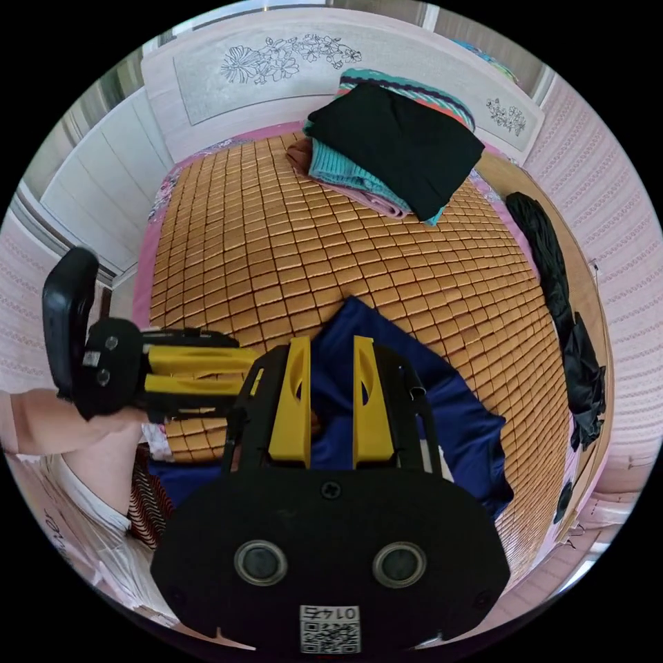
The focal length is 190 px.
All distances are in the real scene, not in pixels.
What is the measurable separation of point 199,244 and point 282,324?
21.7 cm

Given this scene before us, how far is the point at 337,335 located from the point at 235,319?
5.19 inches

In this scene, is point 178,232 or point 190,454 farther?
point 178,232

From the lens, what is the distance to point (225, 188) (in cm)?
29.2

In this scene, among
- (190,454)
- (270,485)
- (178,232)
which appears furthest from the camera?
(178,232)

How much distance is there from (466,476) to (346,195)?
0.495 meters

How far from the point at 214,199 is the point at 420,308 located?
1.381 ft

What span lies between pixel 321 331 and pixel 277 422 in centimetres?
16.9

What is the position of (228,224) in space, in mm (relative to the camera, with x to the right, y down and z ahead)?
(-170, -192, 268)

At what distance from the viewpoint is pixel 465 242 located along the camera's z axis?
0.287 meters

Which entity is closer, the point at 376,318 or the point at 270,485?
the point at 270,485

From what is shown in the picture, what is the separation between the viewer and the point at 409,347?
231mm

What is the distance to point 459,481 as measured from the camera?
200mm

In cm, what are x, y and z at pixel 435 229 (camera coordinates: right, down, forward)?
(19.0, -19.5, 28.7)

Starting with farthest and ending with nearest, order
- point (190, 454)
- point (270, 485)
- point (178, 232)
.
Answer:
point (178, 232), point (190, 454), point (270, 485)

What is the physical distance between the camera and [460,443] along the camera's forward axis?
0.685 ft

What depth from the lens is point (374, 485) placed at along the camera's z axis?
0.044 metres

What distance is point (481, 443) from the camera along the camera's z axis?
210mm

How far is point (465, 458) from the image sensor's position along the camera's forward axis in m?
0.206

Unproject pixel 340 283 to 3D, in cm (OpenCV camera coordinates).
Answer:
(1.3, -7.3, 25.1)

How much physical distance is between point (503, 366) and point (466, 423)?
0.122m

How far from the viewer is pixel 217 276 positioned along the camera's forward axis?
246 millimetres
